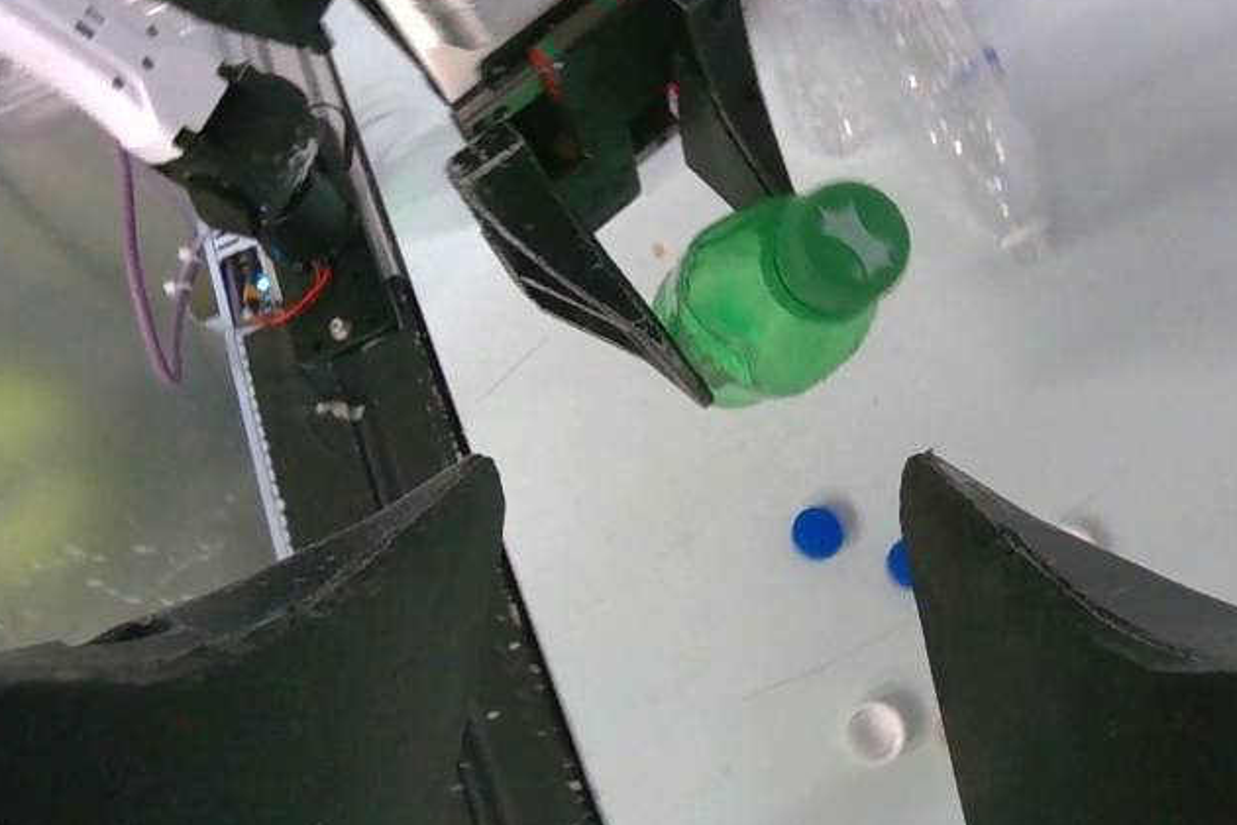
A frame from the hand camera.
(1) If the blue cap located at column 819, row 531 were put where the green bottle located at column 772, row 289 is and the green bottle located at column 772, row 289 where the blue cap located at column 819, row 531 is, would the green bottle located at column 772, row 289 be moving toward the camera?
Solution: no
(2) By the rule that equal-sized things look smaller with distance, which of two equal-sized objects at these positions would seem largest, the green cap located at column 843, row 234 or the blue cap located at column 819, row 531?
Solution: the green cap
